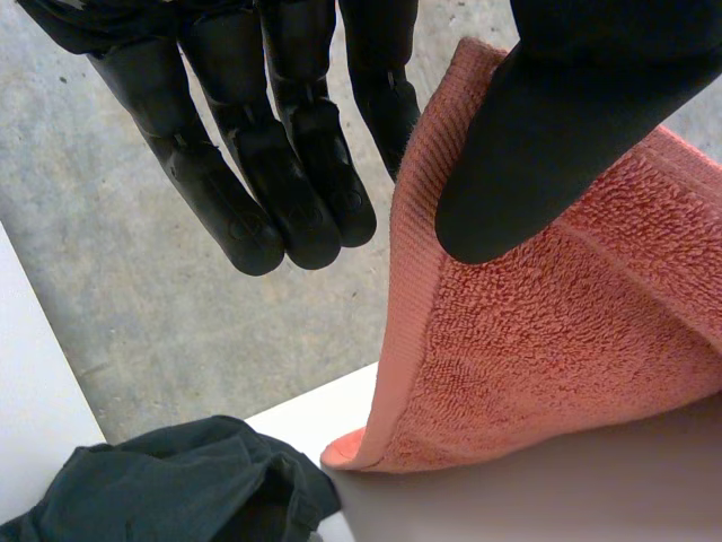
* **viewer distance to point x=249, y=390 (mm):** 588
* **point x=249, y=390 to point x=133, y=512 straight line (mm):** 318
* **depth of point x=309, y=352 (mm):** 602
